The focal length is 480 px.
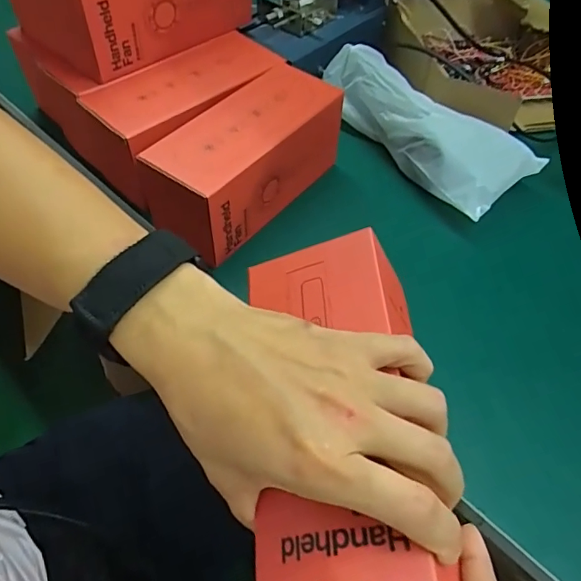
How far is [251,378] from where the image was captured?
0.659 feet

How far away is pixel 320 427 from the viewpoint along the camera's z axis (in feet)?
0.630

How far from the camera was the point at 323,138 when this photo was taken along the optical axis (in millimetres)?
455

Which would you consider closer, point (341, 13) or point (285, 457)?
point (285, 457)

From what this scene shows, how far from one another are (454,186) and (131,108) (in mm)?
290

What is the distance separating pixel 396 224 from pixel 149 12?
29.3cm

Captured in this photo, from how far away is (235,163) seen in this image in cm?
37.1

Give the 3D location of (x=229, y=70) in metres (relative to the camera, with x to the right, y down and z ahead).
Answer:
(-0.057, -0.207, 0.455)

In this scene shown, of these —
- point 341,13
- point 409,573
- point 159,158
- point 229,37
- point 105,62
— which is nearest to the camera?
point 409,573

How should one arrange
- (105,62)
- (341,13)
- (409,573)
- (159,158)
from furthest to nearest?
(341,13)
(105,62)
(159,158)
(409,573)

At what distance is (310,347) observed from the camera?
0.709 ft

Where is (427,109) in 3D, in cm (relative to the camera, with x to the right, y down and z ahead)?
(12.9, -17.0, 45.3)

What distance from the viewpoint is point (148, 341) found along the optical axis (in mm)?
204

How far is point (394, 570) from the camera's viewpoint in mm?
190

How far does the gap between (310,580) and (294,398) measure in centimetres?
7.5

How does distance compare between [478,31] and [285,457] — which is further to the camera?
[478,31]

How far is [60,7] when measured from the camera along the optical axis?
0.407 metres

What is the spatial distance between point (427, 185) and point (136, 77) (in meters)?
0.288

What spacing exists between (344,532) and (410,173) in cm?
37.0

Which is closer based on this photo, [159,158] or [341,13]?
[159,158]

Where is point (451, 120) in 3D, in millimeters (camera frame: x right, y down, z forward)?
(150, -158, 449)

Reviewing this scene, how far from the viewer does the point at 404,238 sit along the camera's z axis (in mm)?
466

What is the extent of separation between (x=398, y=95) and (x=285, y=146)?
144 millimetres
